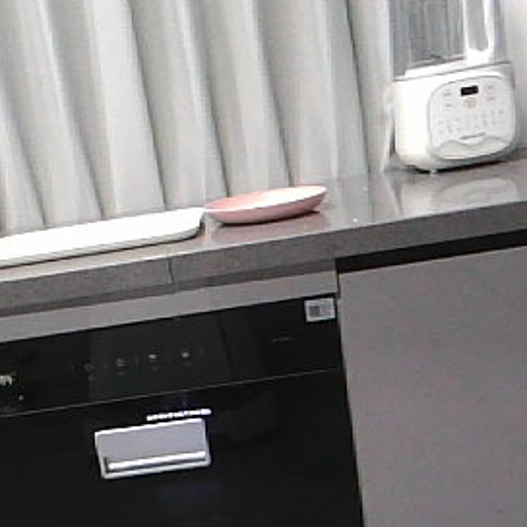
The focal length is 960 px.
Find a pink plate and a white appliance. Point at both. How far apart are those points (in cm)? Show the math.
Pink plate: at (278, 202), depth: about 145.2 cm
White appliance: at (454, 99), depth: about 165.8 cm
Offset in the image plane: about 38.4 cm
Depth offset = 165.8 - 145.2 = 20.6 cm
Distance = sqrt(offset in the image plane^2 + depth offset^2) = sqrt(38.4^2 + 20.6^2) = 43.6 cm
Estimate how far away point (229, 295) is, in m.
1.35
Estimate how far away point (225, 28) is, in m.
1.85
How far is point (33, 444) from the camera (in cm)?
143.3
